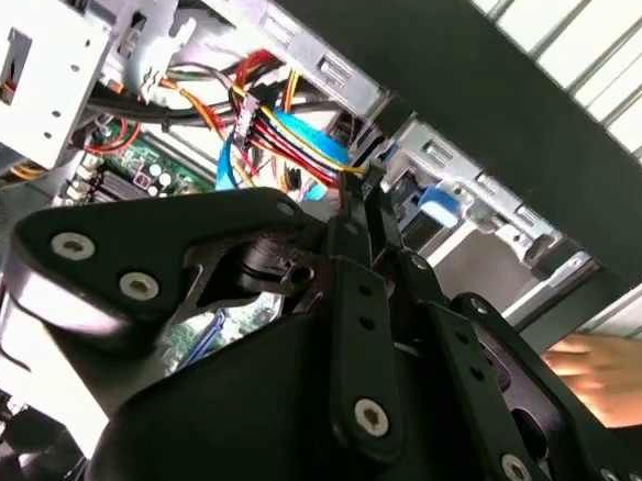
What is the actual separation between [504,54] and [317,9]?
2.37 inches

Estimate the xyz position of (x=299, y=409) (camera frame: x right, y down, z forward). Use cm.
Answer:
(-0.3, 2.7, 7.0)

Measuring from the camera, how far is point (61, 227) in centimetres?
7.2

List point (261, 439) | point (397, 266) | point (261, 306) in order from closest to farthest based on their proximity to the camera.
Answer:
1. point (261, 439)
2. point (397, 266)
3. point (261, 306)

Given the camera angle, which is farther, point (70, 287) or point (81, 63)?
point (81, 63)

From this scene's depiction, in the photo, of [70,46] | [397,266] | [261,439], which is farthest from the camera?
[70,46]

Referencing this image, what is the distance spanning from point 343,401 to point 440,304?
0.189ft

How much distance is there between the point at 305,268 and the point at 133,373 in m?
0.051

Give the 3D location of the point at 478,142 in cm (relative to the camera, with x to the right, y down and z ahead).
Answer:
(5.5, -3.4, 15.0)

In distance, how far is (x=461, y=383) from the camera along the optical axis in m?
0.080

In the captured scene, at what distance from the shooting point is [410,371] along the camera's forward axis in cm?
8.9

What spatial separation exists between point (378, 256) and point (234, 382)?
0.073m

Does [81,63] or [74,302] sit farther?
[81,63]

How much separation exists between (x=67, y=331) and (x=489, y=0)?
30.8 centimetres

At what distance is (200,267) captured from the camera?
3.69 inches

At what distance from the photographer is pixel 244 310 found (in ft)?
1.304

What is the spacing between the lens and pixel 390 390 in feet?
0.234

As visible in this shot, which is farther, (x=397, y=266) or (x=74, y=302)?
(x=397, y=266)

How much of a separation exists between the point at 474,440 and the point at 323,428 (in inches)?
1.01

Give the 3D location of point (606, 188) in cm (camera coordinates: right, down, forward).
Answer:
(10.5, -1.9, 15.6)

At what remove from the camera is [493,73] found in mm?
138

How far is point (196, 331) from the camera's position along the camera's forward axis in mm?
413

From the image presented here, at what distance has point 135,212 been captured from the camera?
0.277ft
